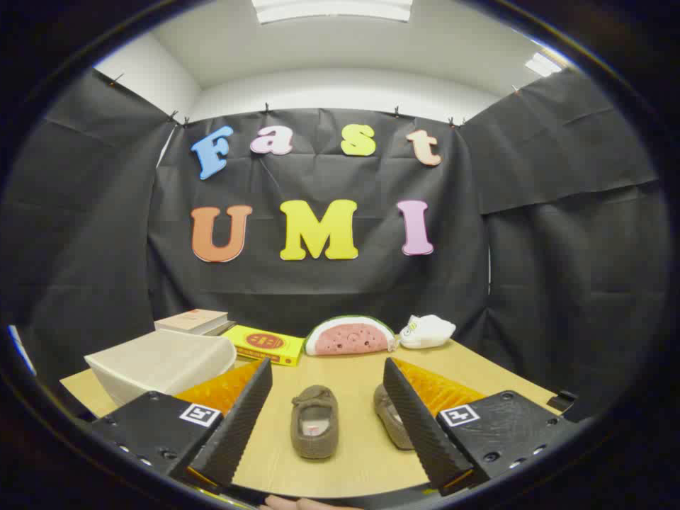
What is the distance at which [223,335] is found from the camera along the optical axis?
2.089ft

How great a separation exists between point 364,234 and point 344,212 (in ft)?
0.504

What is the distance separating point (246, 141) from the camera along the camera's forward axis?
1.070 metres

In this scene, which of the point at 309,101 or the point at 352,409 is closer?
the point at 352,409

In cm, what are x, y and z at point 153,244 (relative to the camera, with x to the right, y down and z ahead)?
(-100.1, -7.1, 91.7)

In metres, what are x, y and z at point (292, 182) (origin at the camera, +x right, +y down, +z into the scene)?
(-0.233, -0.417, 1.073)

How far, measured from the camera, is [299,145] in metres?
1.097

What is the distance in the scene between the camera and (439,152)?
1153mm

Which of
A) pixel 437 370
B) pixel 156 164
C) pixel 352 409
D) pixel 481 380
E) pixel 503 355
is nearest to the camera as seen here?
pixel 352 409

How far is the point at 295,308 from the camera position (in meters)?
0.999

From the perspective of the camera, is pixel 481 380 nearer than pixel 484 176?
Yes

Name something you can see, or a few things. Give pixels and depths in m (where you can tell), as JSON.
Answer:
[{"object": "white plush toy", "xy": [426, 330], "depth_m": 0.700}, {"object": "watermelon-slice plush", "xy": [349, 336], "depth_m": 0.687}, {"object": "flat yellow box", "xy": [264, 345], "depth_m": 0.636}, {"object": "wooden table", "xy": [343, 369], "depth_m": 0.598}, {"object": "white translucent storage box", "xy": [163, 363]}]

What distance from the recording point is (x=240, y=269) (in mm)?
1006

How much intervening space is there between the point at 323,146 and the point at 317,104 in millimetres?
426

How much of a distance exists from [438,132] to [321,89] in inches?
33.56

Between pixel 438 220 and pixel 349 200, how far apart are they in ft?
1.549

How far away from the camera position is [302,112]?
111.1cm

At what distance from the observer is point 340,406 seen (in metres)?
0.383
